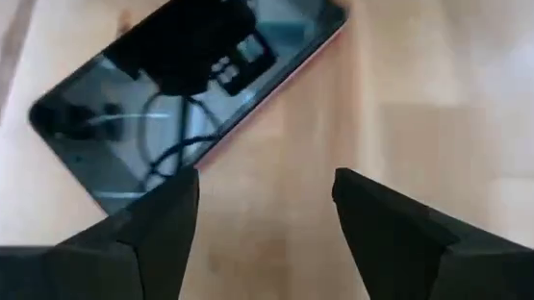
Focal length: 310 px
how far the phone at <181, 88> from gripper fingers About 6.9 cm.
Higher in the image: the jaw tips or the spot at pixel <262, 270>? The jaw tips.
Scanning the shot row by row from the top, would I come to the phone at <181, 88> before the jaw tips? Yes.
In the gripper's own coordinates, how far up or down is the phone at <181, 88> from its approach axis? 2.3 cm up.
